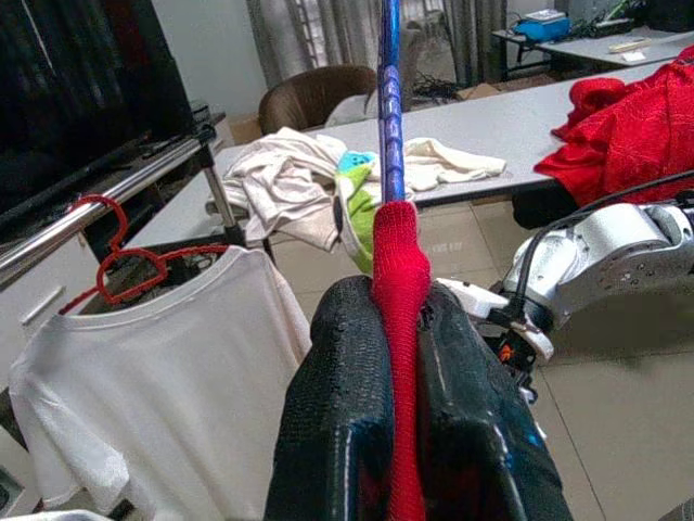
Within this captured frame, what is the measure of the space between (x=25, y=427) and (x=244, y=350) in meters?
0.294

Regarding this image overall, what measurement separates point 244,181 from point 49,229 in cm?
46.0

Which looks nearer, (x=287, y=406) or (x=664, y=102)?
(x=287, y=406)

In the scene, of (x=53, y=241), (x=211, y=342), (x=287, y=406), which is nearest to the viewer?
(x=287, y=406)

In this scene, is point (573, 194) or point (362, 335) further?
point (573, 194)

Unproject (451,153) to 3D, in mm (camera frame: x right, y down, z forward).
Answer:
(194, -209, 863)

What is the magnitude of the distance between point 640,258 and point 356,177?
57.8 cm

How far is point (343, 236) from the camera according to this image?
2.726ft

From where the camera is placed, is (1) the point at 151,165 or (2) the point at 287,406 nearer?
(2) the point at 287,406

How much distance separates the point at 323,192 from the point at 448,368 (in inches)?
33.00

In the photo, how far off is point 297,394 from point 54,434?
66.1cm

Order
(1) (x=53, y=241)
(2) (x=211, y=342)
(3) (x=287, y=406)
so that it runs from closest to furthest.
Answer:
(3) (x=287, y=406)
(1) (x=53, y=241)
(2) (x=211, y=342)

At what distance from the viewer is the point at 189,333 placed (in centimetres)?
64.4

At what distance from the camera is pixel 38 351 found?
0.541m

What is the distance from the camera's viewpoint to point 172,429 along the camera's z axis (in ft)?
2.222

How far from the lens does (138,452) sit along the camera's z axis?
658mm

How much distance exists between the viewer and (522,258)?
14.06 inches

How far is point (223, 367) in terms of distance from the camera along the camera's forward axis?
697 mm

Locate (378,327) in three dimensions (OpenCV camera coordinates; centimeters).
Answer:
(0.4, 1.1, 7.4)

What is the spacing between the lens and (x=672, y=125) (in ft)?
2.073

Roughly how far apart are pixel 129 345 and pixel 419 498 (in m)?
0.626

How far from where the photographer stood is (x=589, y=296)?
355 mm

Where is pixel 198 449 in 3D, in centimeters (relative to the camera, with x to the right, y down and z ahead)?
(-24.9, 30.7, 71.1)
